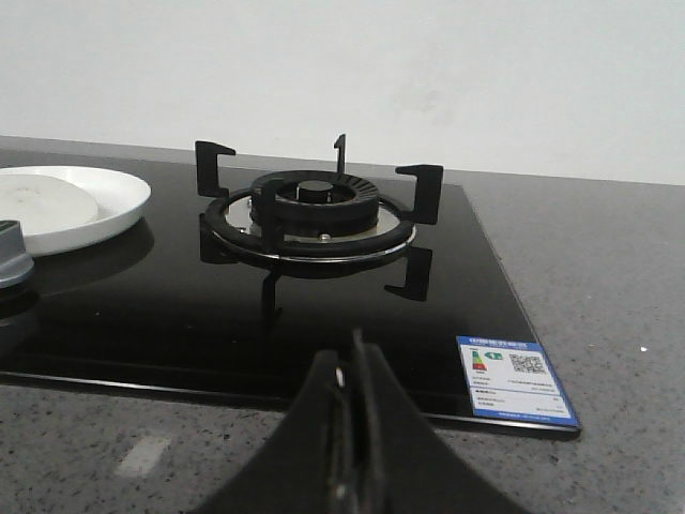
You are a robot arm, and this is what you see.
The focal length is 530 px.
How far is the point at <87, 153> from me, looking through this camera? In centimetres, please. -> I'd say 66.9 cm.
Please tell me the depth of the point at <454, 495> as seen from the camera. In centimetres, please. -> Roughly 6.2 cm from the viewpoint.
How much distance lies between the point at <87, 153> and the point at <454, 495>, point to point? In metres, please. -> It's about 0.706 m.
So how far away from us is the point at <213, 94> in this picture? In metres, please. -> That's 0.705 m.
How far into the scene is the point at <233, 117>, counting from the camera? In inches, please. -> About 28.2 in.
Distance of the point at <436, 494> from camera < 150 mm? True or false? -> True.
